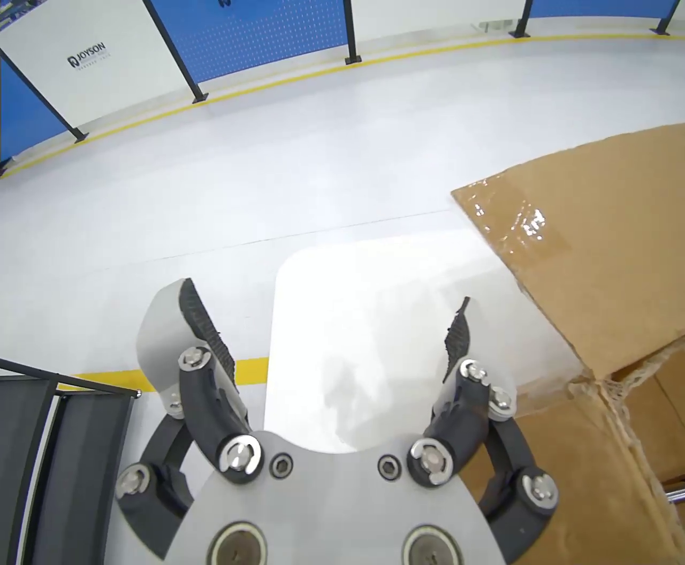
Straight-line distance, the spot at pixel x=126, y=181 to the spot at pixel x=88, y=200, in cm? Just about 32.2cm.
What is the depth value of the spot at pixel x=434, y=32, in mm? I'd estimate 2051mm.
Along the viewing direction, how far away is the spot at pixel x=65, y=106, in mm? Roughly 2227mm from the viewpoint.
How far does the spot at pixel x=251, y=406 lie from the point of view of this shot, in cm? Roughly 92.5cm.
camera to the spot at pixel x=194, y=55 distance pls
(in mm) About 2035mm.
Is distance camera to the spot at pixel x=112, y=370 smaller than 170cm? yes
